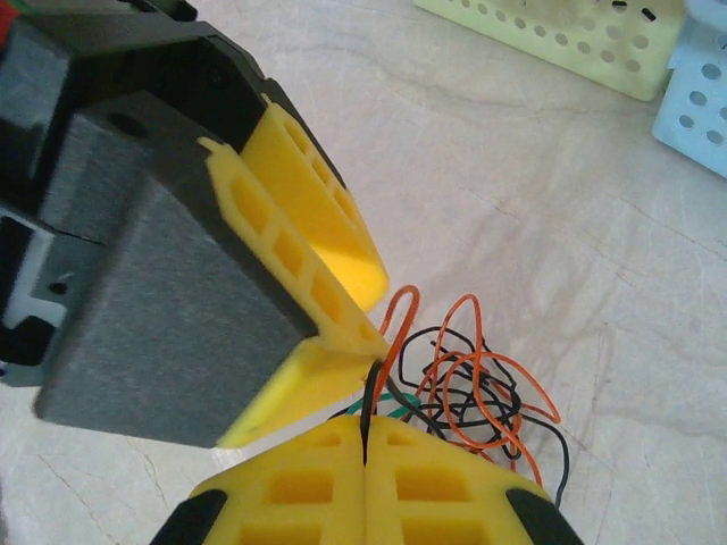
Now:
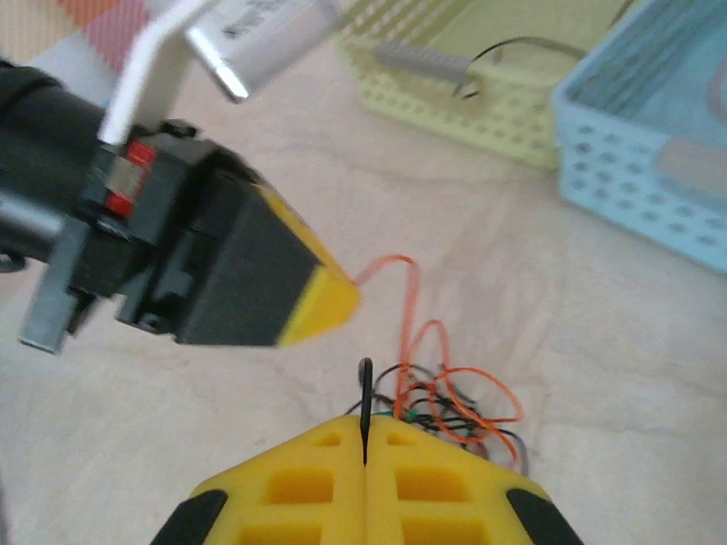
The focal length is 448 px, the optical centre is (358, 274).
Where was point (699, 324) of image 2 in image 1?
out of view
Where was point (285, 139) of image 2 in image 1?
[313, 36]
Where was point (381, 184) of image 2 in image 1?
[425, 101]
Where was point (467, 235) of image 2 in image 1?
[526, 174]
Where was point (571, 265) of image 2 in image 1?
[656, 224]
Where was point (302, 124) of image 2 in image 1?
[335, 19]
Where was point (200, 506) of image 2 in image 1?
on the gripper
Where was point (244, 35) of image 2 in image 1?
out of view
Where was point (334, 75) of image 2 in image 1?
out of view
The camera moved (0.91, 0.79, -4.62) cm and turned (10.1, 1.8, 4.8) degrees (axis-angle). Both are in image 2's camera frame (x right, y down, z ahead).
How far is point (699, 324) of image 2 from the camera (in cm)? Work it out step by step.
Same point in image 1: out of view, so can't triangulate
Depth ≈ 23.4 cm
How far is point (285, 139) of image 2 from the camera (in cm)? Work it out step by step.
Same point in image 1: (313, 36)
Lens distortion: small
Without the rotation = (313, 36) rotated by (-10.1, -1.8, -4.8) degrees = (287, 133)
Disparity in y = 133 - 139 = -6 px, too small to triangulate
Depth ≈ 43.0 cm
